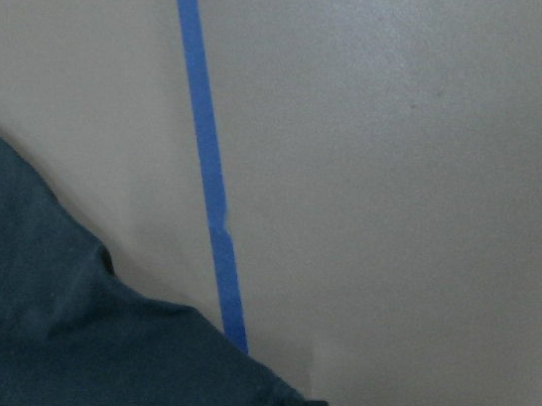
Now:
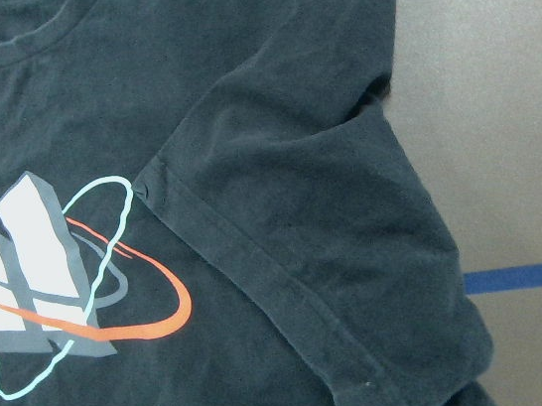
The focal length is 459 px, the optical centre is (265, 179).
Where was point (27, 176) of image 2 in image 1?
out of view
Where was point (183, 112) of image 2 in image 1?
out of view
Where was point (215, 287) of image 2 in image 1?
out of view
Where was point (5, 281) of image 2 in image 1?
out of view
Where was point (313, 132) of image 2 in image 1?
out of view
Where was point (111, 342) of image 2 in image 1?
out of view
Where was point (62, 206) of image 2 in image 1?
out of view
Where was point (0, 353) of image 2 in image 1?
out of view
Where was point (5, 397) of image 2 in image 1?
out of view
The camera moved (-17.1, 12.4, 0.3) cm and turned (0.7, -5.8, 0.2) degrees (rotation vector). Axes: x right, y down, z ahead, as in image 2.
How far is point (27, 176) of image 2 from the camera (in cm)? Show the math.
Same point in image 1: out of view, so can't triangulate
Estimated depth: about 29.8 cm
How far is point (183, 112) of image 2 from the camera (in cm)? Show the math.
Same point in image 1: out of view, so can't triangulate
Estimated depth: about 26.4 cm
